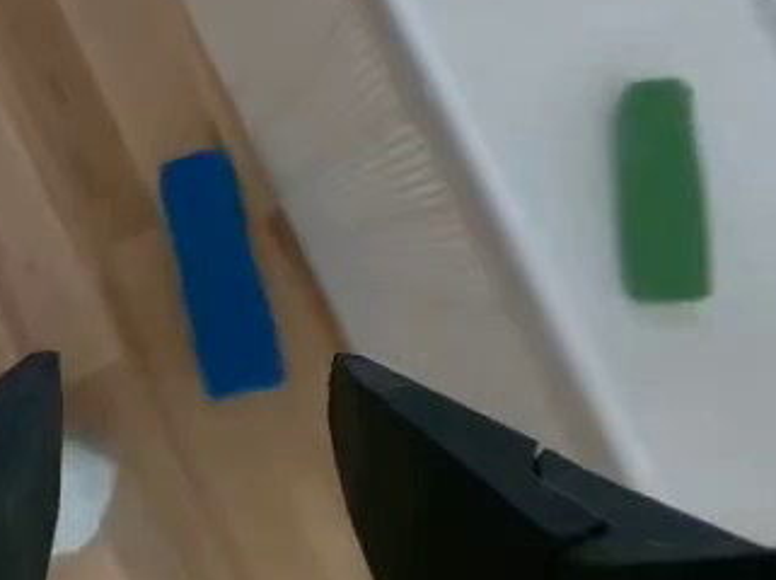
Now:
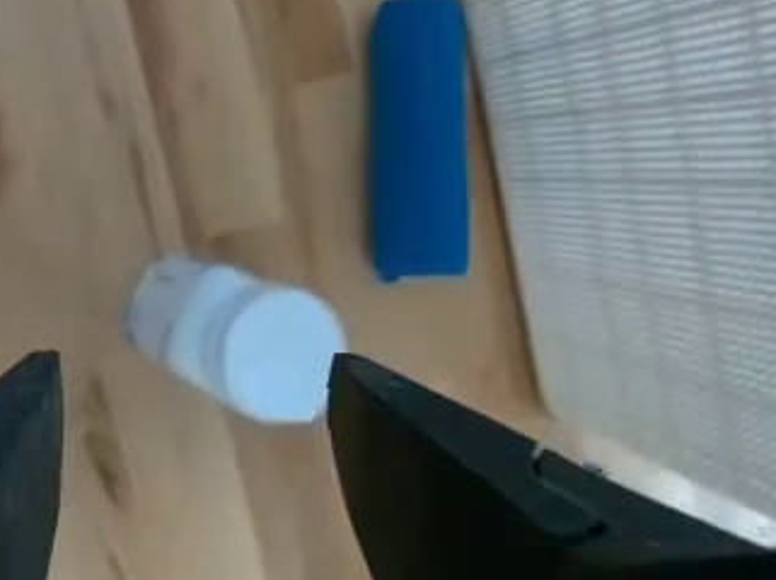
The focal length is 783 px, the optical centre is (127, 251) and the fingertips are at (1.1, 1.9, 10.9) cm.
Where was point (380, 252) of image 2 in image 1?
[209, 374]
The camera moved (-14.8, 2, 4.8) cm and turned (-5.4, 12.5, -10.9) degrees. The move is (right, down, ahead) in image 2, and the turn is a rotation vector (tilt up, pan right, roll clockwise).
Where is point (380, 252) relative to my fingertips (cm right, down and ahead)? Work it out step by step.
In image 1: (209, 374)
Lens distortion: small
Without the rotation = (209, 374) rotated by (5.4, -12.5, 10.9) degrees = (21, 297)
Shift in x = 21 - 380 = -359 px
Pixels from centre = 21 - 127 = -106 px
Depth = (focal length × move right - pixels from centre × move ahead) / shift = (783 × (-14.8) - (-106) × 4.8) / (-359) = (-11588.4 - (-508.8)) / (-359) = -11079.6 / (-359) = 30.9 cm
Right of the camera = (x - centre x) × depth / focal length = (380 - 127) × 30.9 / 783 = 10.0 cm
Down from the camera = (y - centre y) × depth / focal length = (252 - 251) × 30.9 / 783 = 0.0 cm
Offset = (right, down, depth) - fingertips = (10.0, 0.0, 30.9) - (1.1, 1.9, 10.9) = (8.9, -1.9, 20.0) cm
Would closing now pinch that exact spot? no
